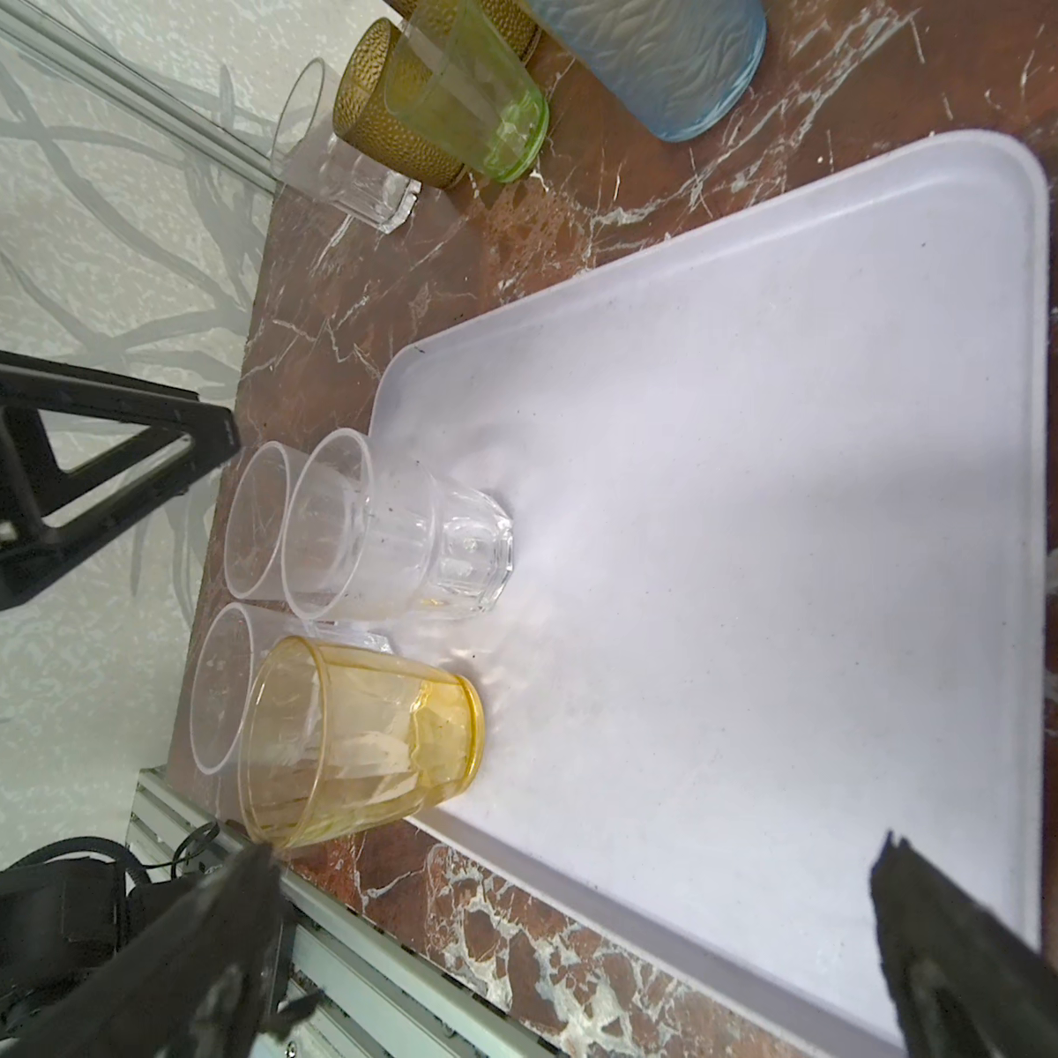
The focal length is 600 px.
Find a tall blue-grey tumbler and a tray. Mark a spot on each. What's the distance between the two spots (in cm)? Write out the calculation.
Tall blue-grey tumbler: at (675, 53), depth ≈ 25.1 cm
Tray: at (746, 424), depth ≈ 23.8 cm
Difference across the image ≈ 15.1 cm
Depth difference = 25.1 - 23.8 = 1.3 cm
Straight-line distance = √(difference across the image² + depth difference²) = √(15.1² + 1.3²) = 15.2 cm
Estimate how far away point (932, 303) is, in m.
0.199
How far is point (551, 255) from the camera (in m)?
0.350
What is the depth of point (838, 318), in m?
0.220
